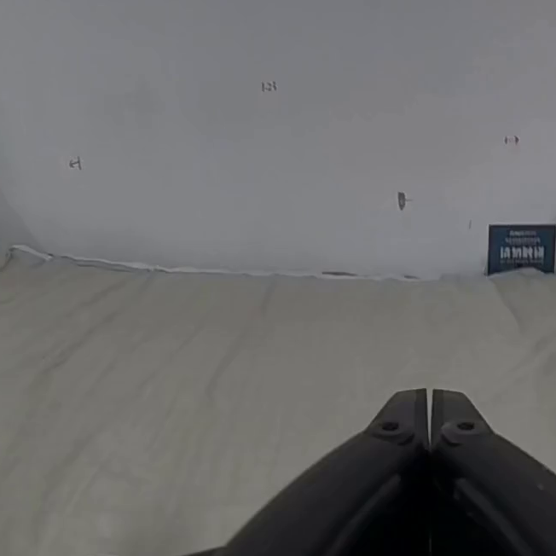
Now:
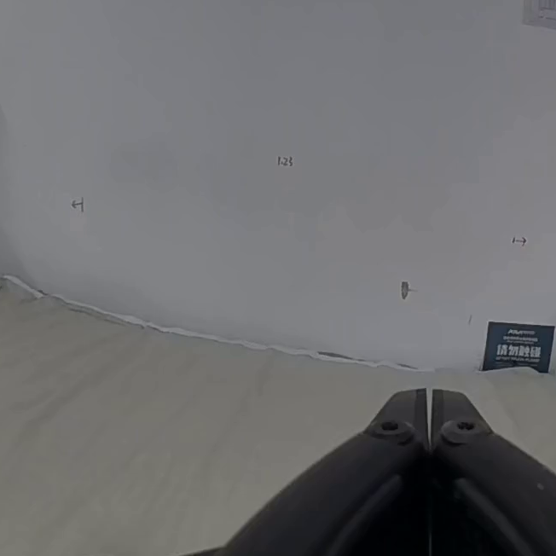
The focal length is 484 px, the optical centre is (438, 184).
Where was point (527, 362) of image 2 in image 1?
[531, 263]
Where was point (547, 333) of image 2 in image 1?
[548, 232]
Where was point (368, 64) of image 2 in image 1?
out of view
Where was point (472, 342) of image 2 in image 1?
[474, 247]
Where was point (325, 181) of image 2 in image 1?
[310, 100]
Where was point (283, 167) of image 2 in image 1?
[268, 93]
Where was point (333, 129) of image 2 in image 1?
[313, 48]
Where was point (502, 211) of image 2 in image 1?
[491, 112]
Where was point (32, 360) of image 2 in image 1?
[43, 316]
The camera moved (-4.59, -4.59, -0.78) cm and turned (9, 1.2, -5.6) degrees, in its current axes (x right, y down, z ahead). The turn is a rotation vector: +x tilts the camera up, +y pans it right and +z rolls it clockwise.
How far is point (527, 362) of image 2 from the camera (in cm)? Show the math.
In image 1: (531, 263)
Lens distortion: too large to triangulate
Estimated depth ≈ 121.0 cm
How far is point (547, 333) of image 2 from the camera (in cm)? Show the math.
In image 1: (548, 232)
Lens distortion: too large to triangulate
Estimated depth ≈ 121.2 cm
